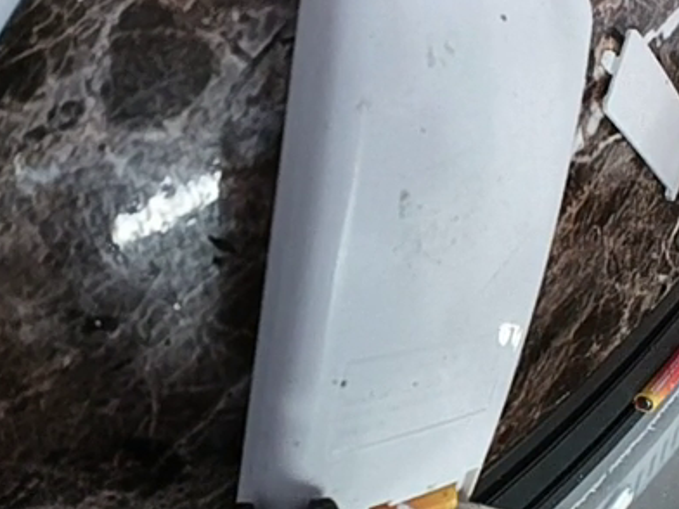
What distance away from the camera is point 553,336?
0.154m

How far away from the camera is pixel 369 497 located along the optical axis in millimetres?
103

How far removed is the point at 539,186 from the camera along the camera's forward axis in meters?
0.096

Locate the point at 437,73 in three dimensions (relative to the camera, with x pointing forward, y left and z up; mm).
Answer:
(77, -14, 24)

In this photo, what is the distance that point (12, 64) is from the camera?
63 millimetres

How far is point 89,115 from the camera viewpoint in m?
0.071

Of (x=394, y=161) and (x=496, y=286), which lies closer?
(x=394, y=161)

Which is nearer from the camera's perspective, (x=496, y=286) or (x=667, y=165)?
(x=496, y=286)

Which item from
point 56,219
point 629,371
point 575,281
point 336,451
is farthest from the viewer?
point 629,371

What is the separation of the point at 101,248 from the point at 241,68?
1.27 inches

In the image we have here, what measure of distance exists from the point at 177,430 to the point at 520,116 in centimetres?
7.5

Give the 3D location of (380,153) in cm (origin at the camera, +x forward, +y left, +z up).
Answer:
(7.7, -0.5, 1.3)

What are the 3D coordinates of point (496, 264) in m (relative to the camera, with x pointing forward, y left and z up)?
(0.097, -0.026, -0.002)

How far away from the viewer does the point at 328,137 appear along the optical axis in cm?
7.4

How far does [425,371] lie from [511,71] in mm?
49

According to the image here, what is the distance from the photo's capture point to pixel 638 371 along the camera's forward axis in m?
0.201

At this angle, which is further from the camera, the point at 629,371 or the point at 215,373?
the point at 629,371

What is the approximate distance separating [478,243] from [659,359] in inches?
6.48

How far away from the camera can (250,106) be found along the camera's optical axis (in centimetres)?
8.3

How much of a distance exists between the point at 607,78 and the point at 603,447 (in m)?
0.141

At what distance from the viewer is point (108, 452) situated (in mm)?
89

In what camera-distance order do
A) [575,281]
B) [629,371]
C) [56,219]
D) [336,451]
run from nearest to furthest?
1. [56,219]
2. [336,451]
3. [575,281]
4. [629,371]
